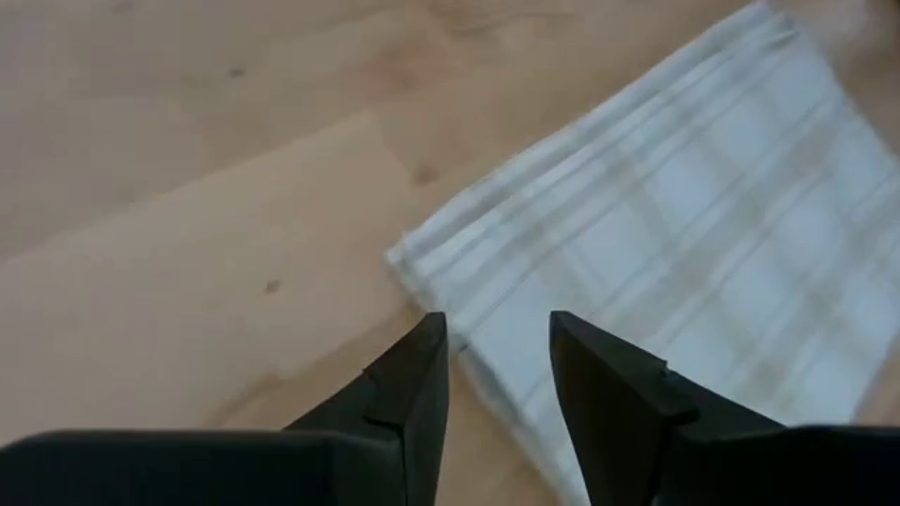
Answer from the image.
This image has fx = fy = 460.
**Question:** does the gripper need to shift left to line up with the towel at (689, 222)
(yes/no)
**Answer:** No

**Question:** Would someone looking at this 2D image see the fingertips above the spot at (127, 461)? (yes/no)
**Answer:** Yes.

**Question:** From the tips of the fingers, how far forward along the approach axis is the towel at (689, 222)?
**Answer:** 18.9 centimeters more.

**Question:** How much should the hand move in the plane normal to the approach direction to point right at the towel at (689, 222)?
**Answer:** Shift 14.3 centimeters right and 2.4 centimeters down.

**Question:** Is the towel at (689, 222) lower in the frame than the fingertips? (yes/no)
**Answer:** No.

